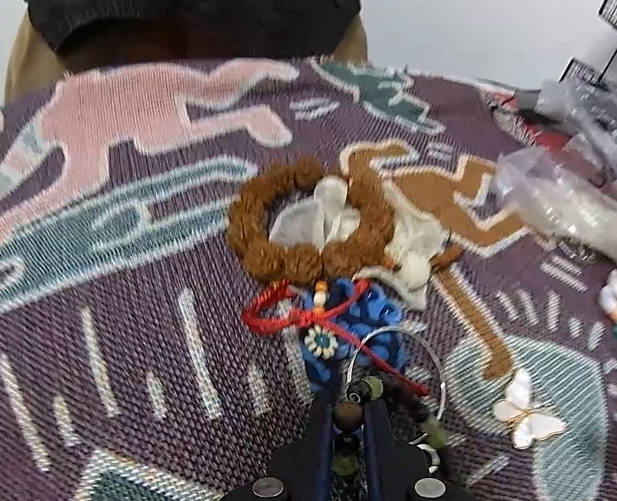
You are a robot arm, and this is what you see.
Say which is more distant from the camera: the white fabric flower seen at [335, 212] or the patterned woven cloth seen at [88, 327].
white fabric flower
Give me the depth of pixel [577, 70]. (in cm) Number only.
49.4
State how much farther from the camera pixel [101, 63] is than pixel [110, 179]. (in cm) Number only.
18.8
